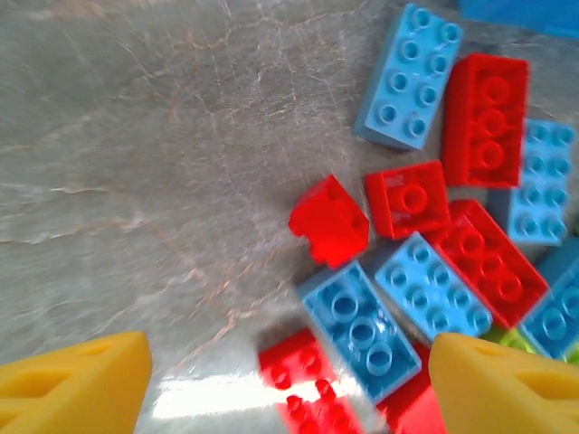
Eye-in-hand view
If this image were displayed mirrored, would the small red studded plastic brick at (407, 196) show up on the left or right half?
Left

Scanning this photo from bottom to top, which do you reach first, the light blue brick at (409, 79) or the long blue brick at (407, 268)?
The long blue brick

